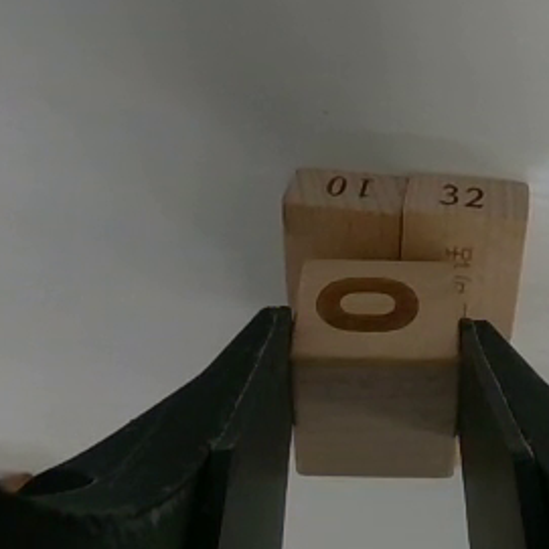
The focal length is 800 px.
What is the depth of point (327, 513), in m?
0.238
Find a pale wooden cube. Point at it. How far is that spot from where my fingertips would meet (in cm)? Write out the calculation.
Where the fingertips would meet: at (372, 334), depth: about 14.9 cm
Pale wooden cube: at (375, 339), depth: about 13.6 cm
Ahead = object depth - fingertip depth = 13.6 - 14.9 = -1.3 cm
Right of the fingertips: about 0.1 cm
Down from the fingertips: about -0.1 cm
Distance = sqrt(ahead^2 + right^2 + down^2) = sqrt((-1.3)^2 + 0.1^2 + (-0.1)^2) = 1.3 cm
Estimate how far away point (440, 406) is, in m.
0.138
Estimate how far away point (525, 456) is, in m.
0.081
